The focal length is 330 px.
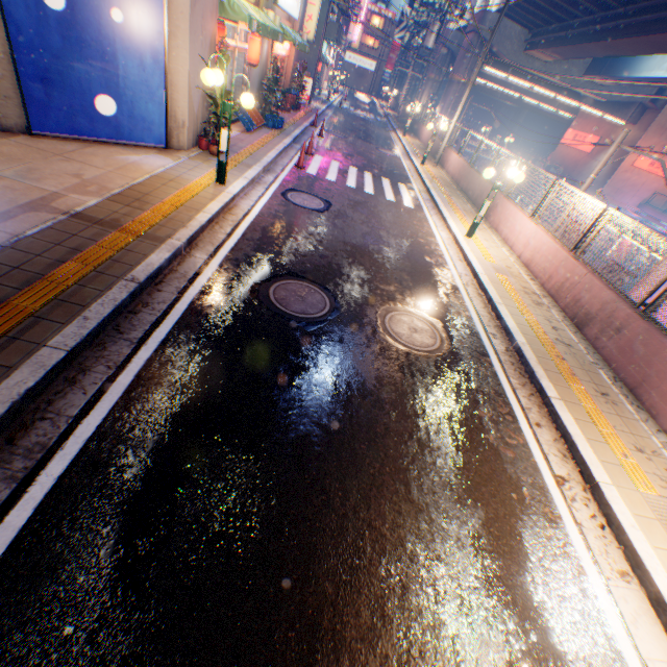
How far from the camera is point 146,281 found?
4605 mm

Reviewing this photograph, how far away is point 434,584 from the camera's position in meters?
2.92

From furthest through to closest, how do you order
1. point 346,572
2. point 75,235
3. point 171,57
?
point 171,57, point 75,235, point 346,572

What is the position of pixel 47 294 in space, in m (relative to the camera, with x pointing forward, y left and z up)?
(3.85, 3.31, 0.45)

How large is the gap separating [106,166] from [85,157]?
1.57 ft

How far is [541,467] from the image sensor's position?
14.2 feet

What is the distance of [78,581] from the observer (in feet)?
7.51

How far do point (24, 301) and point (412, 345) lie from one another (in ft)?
16.8

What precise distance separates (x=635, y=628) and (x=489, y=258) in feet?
27.2

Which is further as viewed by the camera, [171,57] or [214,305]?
[171,57]

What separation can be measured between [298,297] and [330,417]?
95.2 inches

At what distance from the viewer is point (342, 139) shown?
19.2 meters

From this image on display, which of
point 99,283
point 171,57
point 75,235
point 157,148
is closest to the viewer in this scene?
point 99,283

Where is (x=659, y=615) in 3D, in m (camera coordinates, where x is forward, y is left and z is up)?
(3.21, -3.14, -2.71)

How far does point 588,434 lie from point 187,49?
11070 mm

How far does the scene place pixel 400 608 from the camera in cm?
271

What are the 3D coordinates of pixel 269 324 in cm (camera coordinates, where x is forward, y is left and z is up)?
(492, 95, 13)

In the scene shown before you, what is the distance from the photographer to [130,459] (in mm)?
2975

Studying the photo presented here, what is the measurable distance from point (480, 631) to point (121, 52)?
35.5ft

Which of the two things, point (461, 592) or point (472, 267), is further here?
point (472, 267)

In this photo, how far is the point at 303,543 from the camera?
2863 mm

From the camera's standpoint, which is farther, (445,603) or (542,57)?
(542,57)

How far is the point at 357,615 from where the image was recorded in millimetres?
2594
